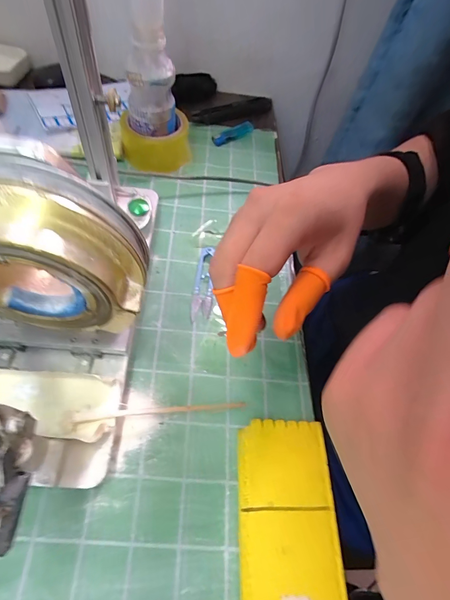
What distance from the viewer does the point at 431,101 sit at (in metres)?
0.525

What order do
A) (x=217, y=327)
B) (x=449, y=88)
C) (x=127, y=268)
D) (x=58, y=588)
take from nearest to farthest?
(x=127, y=268), (x=58, y=588), (x=217, y=327), (x=449, y=88)

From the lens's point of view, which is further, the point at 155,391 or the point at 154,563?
the point at 155,391

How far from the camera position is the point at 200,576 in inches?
9.18

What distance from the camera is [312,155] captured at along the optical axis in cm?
69.6

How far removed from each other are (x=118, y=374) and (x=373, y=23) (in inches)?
25.67

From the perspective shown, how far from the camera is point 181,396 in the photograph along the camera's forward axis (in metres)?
0.303

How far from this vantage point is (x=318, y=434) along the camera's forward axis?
0.295 meters

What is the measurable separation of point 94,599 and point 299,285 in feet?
0.895

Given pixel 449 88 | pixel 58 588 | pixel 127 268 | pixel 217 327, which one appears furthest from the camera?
pixel 449 88

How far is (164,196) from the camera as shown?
441 mm

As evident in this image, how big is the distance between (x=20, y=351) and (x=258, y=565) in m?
0.271

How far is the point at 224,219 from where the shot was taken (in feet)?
1.424

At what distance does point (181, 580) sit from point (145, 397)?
145mm

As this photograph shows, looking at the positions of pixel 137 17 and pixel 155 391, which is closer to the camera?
pixel 155 391

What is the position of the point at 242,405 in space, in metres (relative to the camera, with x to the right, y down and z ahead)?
(0.016, 0.105, 0.304)

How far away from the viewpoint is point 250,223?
0.196m

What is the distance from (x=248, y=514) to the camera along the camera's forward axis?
249 millimetres

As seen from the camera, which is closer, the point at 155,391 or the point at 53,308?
the point at 53,308

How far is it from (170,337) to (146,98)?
0.987ft

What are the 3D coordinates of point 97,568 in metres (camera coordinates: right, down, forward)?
(-0.099, 0.208, 0.224)

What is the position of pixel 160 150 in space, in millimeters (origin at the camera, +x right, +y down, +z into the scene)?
(-95, -215, 448)

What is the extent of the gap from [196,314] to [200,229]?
13.0cm
